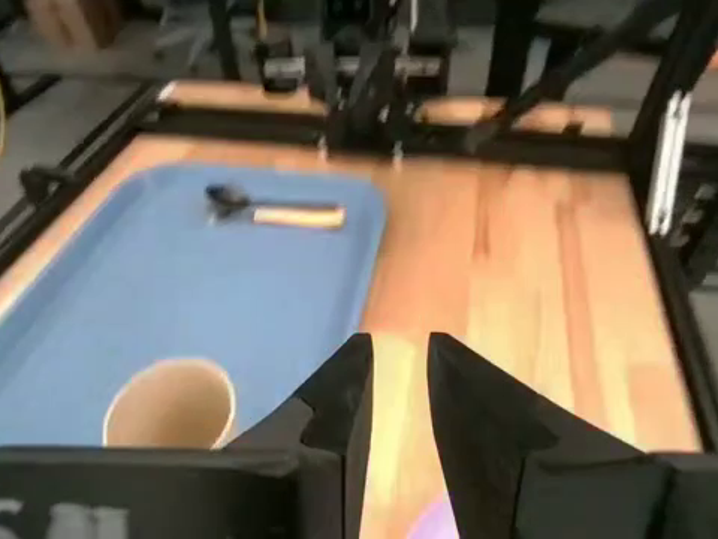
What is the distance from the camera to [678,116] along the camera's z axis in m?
0.585

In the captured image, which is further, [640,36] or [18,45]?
[18,45]

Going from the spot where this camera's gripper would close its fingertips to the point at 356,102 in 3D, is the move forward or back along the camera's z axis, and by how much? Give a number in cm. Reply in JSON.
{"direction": "forward", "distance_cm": 35.8}

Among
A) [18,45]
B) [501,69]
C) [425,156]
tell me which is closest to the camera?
[425,156]

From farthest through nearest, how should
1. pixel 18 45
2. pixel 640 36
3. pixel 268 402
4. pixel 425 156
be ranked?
pixel 18 45
pixel 425 156
pixel 640 36
pixel 268 402

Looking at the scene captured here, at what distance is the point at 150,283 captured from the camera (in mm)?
544

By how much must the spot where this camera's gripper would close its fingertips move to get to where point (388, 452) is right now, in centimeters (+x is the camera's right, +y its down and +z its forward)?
(1.5, 13.1, 28.9)

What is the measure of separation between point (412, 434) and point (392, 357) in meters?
0.082

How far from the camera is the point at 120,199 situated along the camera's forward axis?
642 millimetres

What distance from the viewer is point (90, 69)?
3656mm

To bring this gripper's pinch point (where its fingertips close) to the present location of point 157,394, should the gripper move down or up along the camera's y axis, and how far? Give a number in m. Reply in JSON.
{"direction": "down", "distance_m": 0.066}

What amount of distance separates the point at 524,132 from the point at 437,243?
284 millimetres

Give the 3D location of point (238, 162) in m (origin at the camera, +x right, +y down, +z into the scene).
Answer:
(-0.182, -0.161, 0.728)

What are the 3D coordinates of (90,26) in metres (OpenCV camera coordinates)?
(-2.338, -2.115, 4.153)

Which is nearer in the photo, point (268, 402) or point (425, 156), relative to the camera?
point (268, 402)

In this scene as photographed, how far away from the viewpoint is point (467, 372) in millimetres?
86

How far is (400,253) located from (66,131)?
10.214ft

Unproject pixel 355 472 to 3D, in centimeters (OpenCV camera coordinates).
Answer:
(-0.1, 3.2, 7.6)

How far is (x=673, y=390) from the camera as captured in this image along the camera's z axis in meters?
0.442

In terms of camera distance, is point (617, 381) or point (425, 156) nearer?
point (617, 381)

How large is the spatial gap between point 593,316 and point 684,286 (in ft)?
0.394

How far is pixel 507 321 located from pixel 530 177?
0.278 meters

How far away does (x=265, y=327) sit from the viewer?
0.496 m

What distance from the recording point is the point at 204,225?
0.618 metres

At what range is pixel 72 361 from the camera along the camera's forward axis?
1.539 ft

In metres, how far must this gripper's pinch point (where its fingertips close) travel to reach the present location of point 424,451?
0.321

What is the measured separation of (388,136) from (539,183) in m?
0.224
